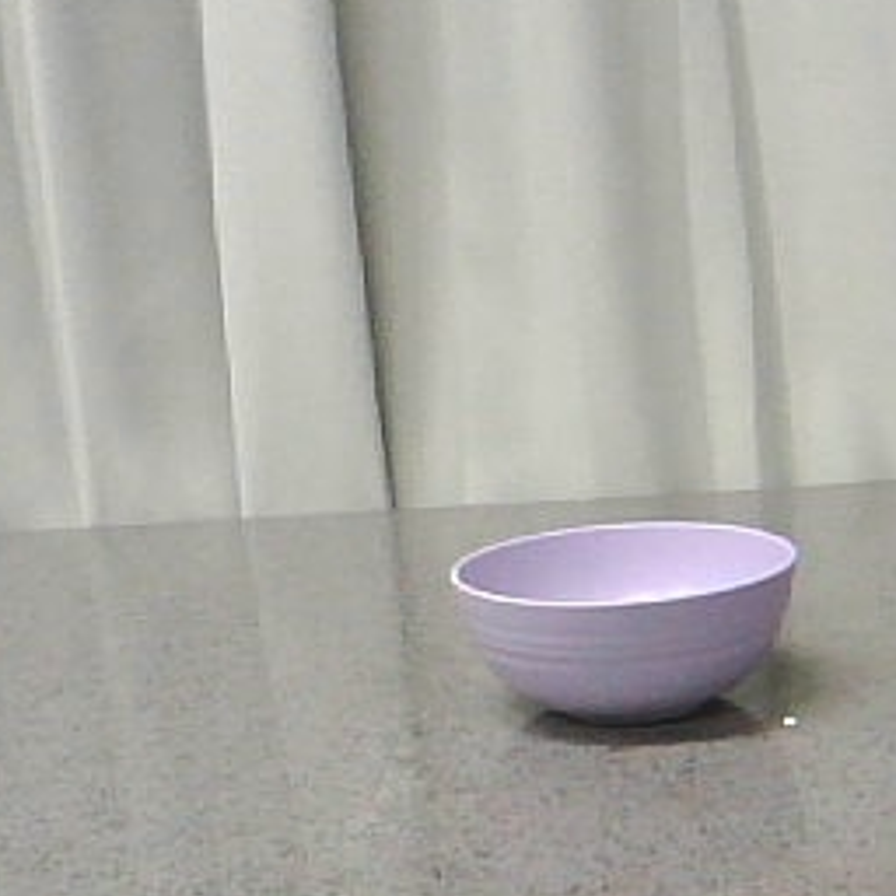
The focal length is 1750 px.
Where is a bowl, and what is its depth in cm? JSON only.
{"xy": [621, 624], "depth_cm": 60.9}
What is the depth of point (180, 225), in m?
1.071
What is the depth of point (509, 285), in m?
1.089
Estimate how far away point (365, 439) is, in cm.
109.4
